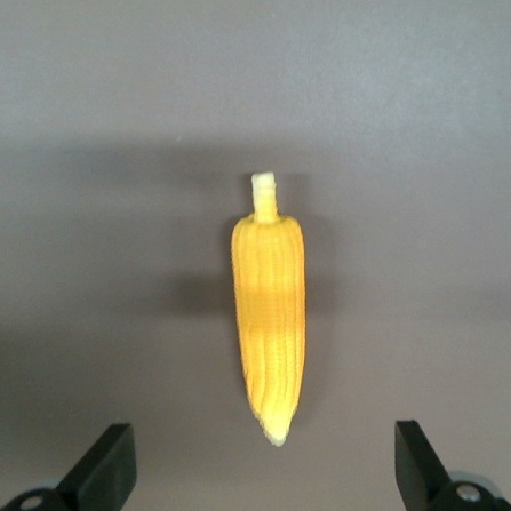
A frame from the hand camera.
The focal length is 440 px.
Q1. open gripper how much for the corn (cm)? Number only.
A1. 4.6

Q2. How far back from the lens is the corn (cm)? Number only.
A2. 28.6

